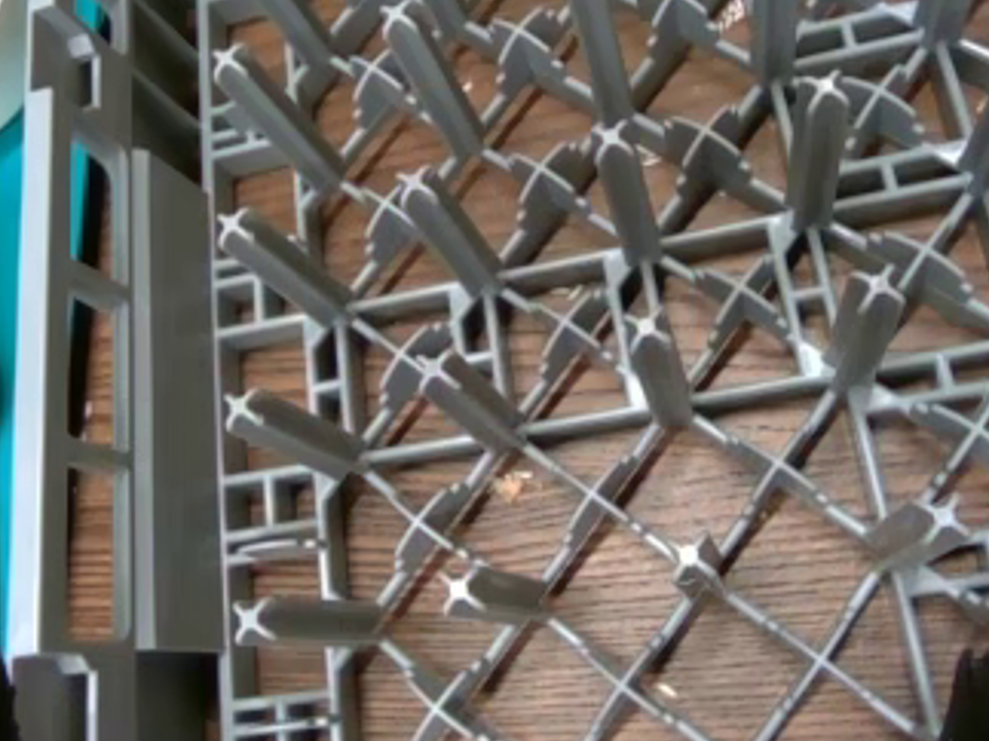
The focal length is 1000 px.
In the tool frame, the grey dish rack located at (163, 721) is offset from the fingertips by 9.4 centimeters to the left, 14.9 centimeters down and 14.1 centimeters forward.
